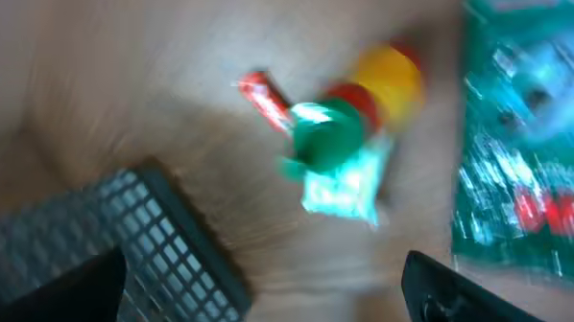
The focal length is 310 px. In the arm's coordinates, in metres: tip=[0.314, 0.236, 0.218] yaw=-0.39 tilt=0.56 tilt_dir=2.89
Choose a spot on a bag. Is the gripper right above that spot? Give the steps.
Bag: pixel (516, 151)
Where the gripper would land: (381, 115)
Error right in the picture: about 0.088 m
Error up in the picture: about -0.034 m
Picture right, in the arm's axes = (cos(yaw), sin(yaw)) = (cos(-0.39), sin(-0.39)) = (0.925, -0.380)
Picture up, in the arm's axes = (-sin(yaw), cos(yaw)) = (0.380, 0.925)
Move = error right * picture right + error up * picture up = 0.088 * (0.925, -0.380) + (-0.034) * (0.380, 0.925) = (0.068, -0.065) m
Goal = tip + move = (0.314, 0.236) + (0.068, -0.065) = (0.382, 0.171) m
Distance to move = sqrt(0.068^2 + (-0.065)^2) = 0.094 m
Lined up (within 0.02 m)? 0.094 >= 0.02, so no
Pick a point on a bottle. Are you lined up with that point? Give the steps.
Bottle: pixel (329, 133)
Where the gripper would land: (381, 115)
Error right in the picture: about -0.022 m
Error up in the picture: about -0.006 m
Picture right, in the arm's axes = (cos(yaw), sin(yaw)) = (cos(-0.39), sin(-0.39)) = (0.925, -0.380)
Picture up, in the arm's axes = (-sin(yaw), cos(yaw)) = (0.380, 0.925)
Move = error right * picture right + error up * picture up = -0.022 * (0.925, -0.380) + (-0.006) * (0.380, 0.925) = (-0.023, 0.003) m
Goal = tip + move = (0.314, 0.236) + (-0.023, 0.003) = (0.291, 0.239) m
Distance to move = sqrt((-0.023)^2 + 0.003^2) = 0.023 m
Lined up (within 0.02 m)? 0.023 >= 0.02, so no
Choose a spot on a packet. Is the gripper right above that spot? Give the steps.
Packet: pixel (344, 184)
Where the gripper would land: (381, 115)
Error right in the picture: about -0.031 m
Error up in the picture: about -0.096 m
Picture right, in the arm's axes = (cos(yaw), sin(yaw)) = (cos(-0.39), sin(-0.39)) = (0.925, -0.380)
Picture up, in the arm's axes = (-sin(yaw), cos(yaw)) = (0.380, 0.925)
Move = error right * picture right + error up * picture up = -0.031 * (0.925, -0.380) + (-0.096) * (0.380, 0.925) = (-0.065, -0.077) m
Goal = tip + move = (0.314, 0.236) + (-0.065, -0.077) = (0.249, 0.159) m
Distance to move = sqrt((-0.065)^2 + (-0.077)^2) = 0.101 m
Lined up (within 0.02 m)? 0.101 >= 0.02, so no
